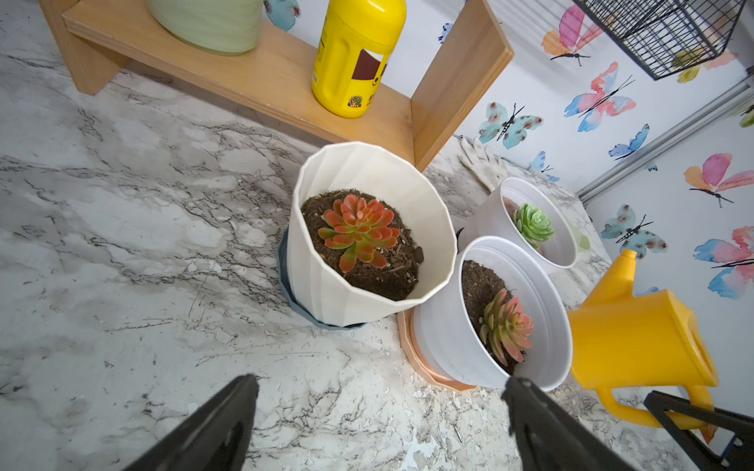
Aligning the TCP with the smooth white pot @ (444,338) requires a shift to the right.
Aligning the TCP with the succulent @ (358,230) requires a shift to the left.
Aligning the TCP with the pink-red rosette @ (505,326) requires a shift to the right.
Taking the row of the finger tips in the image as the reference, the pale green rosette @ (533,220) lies above it.
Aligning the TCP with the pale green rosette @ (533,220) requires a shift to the right.
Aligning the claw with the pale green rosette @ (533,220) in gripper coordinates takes 19.7 cm to the right and 4.5 cm down.
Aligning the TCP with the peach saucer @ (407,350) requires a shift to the right.
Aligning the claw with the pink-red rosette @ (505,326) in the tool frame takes 11.5 cm to the right and 8.8 cm down.
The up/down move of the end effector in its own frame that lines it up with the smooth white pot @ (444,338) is 8.8 cm down.
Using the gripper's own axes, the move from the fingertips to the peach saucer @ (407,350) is 2.9 cm to the right, 14.3 cm down and 14.4 cm forward.
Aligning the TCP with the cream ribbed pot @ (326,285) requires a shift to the left.
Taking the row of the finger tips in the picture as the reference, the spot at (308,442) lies below it.
